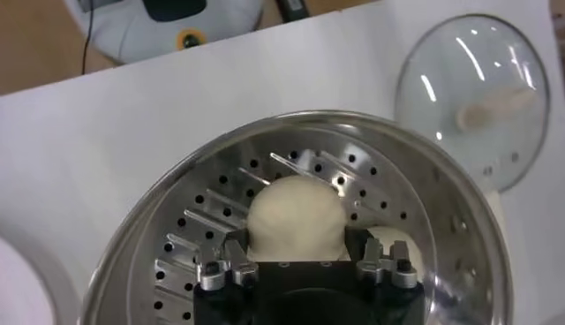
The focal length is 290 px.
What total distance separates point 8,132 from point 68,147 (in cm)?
6.2

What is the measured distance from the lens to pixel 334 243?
22.3 centimetres

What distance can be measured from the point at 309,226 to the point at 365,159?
91mm

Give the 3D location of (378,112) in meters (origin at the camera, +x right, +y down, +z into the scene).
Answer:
(0.140, -0.083, 0.434)

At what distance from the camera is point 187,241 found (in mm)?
236

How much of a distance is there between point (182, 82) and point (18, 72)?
99.6 centimetres

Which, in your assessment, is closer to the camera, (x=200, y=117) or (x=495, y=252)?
(x=495, y=252)

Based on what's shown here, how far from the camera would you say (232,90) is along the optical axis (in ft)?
1.262

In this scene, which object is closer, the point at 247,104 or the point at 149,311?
the point at 149,311

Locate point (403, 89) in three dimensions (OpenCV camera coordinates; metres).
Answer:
(0.180, -0.119, 0.440)

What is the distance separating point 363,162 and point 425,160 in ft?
0.181

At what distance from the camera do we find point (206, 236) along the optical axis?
0.788 ft

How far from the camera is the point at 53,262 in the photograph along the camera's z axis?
1.142ft

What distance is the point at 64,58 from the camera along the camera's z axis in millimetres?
994

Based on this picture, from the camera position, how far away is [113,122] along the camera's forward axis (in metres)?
0.354

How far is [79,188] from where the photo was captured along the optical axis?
35.0cm

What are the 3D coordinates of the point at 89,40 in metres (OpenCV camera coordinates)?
(-0.556, -0.364, 0.820)

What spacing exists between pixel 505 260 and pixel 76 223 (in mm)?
445

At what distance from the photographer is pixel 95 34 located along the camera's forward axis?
809 millimetres

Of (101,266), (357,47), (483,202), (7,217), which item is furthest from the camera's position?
(357,47)

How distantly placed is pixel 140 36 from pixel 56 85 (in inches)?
22.47

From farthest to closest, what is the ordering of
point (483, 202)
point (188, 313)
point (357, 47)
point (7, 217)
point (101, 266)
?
point (357, 47)
point (7, 217)
point (188, 313)
point (483, 202)
point (101, 266)
